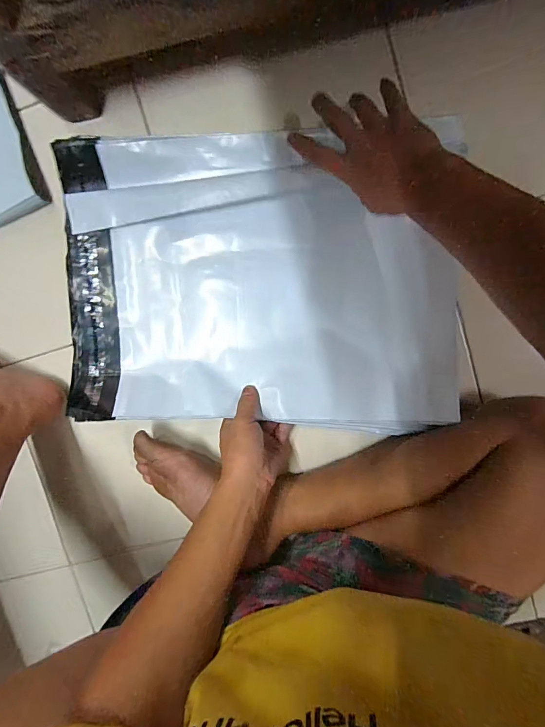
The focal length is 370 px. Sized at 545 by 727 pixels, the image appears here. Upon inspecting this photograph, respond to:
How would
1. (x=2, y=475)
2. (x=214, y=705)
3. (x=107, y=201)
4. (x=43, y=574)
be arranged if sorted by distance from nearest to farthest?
(x=214, y=705) → (x=2, y=475) → (x=107, y=201) → (x=43, y=574)

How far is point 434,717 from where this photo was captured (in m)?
0.200

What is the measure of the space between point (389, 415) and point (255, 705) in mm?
300

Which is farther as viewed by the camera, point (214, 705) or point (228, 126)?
point (228, 126)

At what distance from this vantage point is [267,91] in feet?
1.500

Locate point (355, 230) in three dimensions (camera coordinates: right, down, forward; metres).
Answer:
(0.097, -0.154, 0.435)

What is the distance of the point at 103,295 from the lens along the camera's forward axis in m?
0.477

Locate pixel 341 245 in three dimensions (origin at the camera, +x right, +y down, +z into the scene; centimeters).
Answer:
(8.2, -14.0, 44.3)

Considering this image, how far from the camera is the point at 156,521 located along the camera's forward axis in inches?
21.62

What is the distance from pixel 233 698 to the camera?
23.8 centimetres

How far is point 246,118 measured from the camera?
468 millimetres

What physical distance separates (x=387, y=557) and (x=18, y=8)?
0.612m

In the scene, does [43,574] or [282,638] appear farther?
[43,574]

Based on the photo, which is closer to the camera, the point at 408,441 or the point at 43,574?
the point at 408,441

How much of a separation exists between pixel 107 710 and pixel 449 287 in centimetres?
48.4

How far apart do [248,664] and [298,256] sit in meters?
0.393

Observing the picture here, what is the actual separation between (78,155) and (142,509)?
0.472 metres

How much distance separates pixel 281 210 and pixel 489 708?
1.460 ft

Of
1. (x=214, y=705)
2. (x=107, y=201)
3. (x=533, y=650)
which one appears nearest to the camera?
(x=533, y=650)

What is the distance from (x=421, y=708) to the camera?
0.678 ft

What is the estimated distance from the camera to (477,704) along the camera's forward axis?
19.4cm

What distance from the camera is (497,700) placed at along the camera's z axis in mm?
190

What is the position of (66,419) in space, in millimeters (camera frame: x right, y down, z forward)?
(-279, 76, 508)
